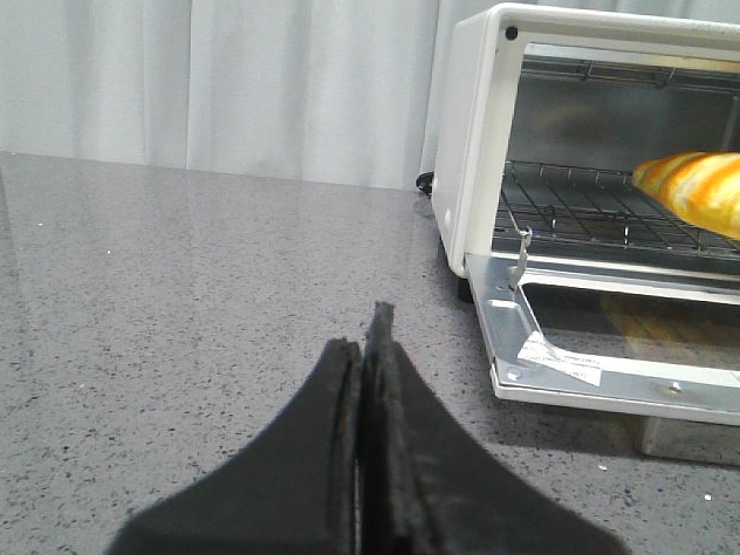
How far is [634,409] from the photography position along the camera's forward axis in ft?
0.862

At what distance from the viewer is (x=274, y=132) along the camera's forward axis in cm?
75.8

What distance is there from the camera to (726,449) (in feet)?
0.908

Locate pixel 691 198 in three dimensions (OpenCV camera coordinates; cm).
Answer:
(21.1, -5.2, 37.9)

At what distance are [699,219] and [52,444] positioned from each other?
390 millimetres

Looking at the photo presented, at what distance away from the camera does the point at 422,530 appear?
2.42 inches

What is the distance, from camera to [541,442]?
0.932 feet

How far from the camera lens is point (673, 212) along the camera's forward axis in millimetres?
400

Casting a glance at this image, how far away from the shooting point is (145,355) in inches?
12.86

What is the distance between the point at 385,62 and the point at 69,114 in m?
0.418

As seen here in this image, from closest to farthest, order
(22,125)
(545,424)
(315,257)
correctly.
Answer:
1. (545,424)
2. (315,257)
3. (22,125)

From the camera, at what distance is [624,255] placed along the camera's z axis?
43.8cm

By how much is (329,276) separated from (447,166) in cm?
13.5

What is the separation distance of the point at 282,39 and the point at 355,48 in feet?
0.300

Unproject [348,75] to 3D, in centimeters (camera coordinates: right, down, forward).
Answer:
(-2.8, -26.0, 72.8)

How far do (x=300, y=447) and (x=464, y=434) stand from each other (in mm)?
24

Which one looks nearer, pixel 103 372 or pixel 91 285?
pixel 103 372

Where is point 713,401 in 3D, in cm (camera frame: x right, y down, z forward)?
(15.7, 5.6, 26.7)

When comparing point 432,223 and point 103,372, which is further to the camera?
point 432,223

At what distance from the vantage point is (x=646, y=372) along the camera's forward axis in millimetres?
286

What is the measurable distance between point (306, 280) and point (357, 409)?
351mm

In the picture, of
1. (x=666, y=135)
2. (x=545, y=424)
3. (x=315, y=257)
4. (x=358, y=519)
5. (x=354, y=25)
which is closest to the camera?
(x=358, y=519)

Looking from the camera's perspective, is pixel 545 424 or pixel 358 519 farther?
pixel 545 424
